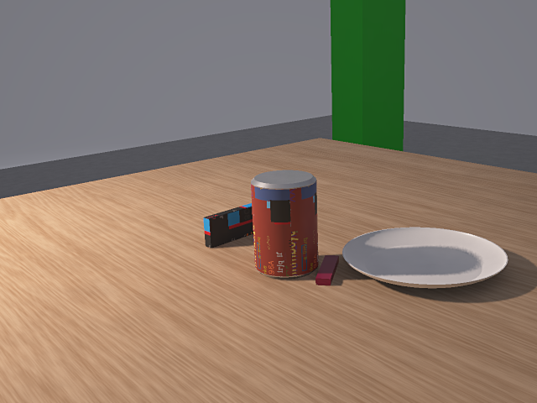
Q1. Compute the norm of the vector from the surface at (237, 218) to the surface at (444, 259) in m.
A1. 0.270

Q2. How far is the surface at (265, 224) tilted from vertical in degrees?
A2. 0

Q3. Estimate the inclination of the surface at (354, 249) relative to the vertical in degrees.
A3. 60

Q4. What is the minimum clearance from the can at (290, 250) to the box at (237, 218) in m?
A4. 0.085

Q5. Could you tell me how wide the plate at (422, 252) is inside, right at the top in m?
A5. 0.178

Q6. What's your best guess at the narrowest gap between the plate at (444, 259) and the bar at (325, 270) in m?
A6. 0.011

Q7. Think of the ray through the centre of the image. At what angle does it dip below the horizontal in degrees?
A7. 16

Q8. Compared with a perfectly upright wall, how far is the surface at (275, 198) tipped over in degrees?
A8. 0

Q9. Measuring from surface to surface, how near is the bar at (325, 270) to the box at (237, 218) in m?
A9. 0.142

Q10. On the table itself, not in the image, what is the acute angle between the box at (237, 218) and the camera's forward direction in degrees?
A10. 47

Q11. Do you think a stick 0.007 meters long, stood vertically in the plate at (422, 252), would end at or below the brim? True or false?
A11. True

